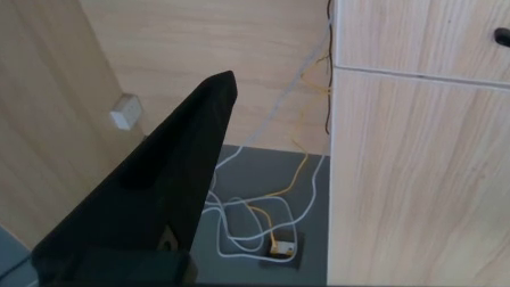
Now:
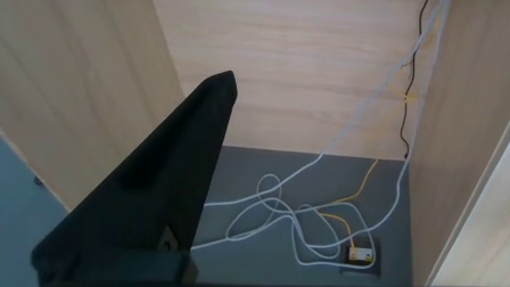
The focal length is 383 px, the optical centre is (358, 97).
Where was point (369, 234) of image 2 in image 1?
[293, 227]
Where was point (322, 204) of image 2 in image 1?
[253, 197]
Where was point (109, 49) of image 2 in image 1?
[16, 37]
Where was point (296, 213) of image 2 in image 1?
[225, 205]
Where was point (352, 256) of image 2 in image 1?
[273, 250]
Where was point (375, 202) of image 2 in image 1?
[305, 196]
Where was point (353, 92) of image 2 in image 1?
[280, 86]
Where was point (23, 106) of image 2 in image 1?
out of view
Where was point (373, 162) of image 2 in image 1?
[304, 156]
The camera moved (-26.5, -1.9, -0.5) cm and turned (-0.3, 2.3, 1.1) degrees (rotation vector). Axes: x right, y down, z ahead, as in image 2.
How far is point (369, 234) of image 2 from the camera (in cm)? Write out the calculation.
In image 1: (293, 227)
Lens distortion: small
With the camera's turn undone = (293, 227) rotated by (0.3, -2.3, -1.1) degrees = (280, 227)
Parallax in x = 280 - 369 = -89 px
Pixels from centre = 280 - 358 = -78 px
Depth = (focal length × move right - pixels from centre × move ahead) / parallax = (383 × (-26.5) - (-78) × (-0.5)) / (-89) = (-10149.5 - 39) / (-89) = -10188.5 / (-89) = 114.5 cm
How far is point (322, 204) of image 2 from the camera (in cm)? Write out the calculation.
In image 1: (253, 197)
Lens distortion: small
With the camera's turn undone = (253, 197) rotated by (0.3, -2.3, -1.1) degrees = (238, 198)
Parallax in x = 238 - 322 = -84 px
Pixels from centre = 238 - 358 = -120 px
Depth = (focal length × move right - pixels from centre × move ahead) / parallax = (383 × (-26.5) - (-120) × (-0.5)) / (-84) = (-10149.5 - 60) / (-84) = -10209.5 / (-84) = 121.5 cm
